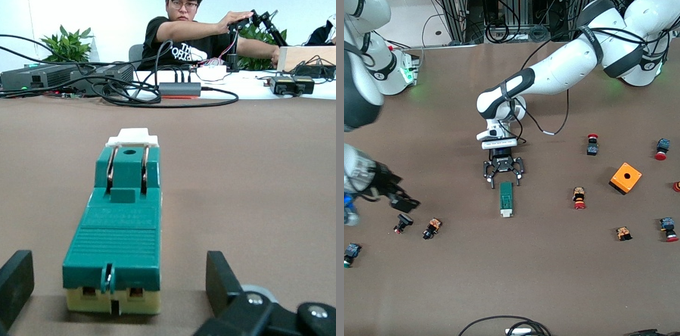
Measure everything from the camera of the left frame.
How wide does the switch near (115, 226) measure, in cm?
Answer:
4.3 centimeters.
